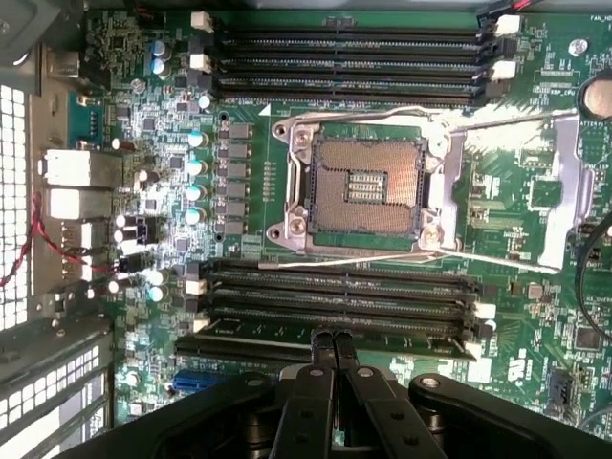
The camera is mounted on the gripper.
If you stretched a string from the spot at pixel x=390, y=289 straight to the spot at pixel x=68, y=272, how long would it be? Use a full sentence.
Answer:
The straight-line distance between the spot at pixel x=390, y=289 and the spot at pixel x=68, y=272 is 17.5 centimetres.
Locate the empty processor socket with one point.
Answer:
x=366, y=185
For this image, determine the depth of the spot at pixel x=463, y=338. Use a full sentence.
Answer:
From the viewpoint of this photo, the spot at pixel x=463, y=338 is 19.1 centimetres away.
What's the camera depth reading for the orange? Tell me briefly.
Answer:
No orange in view, so I can't say.
